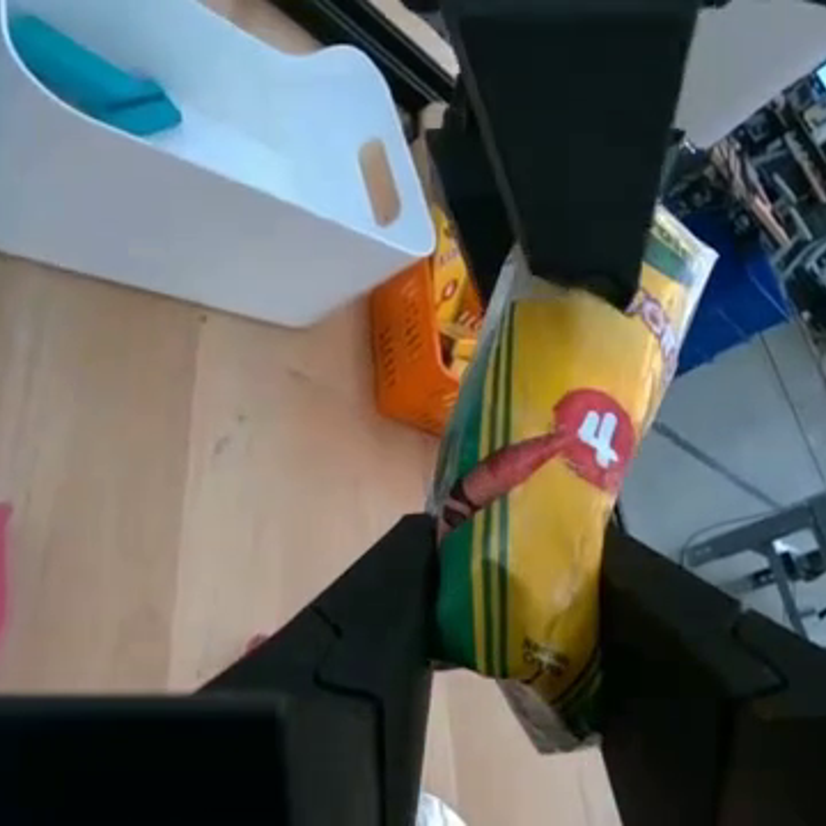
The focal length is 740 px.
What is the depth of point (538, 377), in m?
0.096
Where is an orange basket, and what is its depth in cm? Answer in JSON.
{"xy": [414, 379], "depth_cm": 38.0}
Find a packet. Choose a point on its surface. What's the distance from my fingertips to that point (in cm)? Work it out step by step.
Where the fingertips would meet: pixel (498, 541), depth ≈ 10.9 cm
Packet: pixel (567, 377), depth ≈ 9.6 cm
Ahead = object depth − fingertip depth = 9.6 − 10.9 = -1.3 cm
Right of the fingertips ≈ 0.8 cm
Down from the fingertips ≈ -2.3 cm
Straight-line distance = √(ahead² + right² + down²) = √((-1.3)² + 0.8² + (-2.3)²) = 2.8 cm
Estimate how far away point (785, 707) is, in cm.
5.6
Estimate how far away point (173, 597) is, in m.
0.266
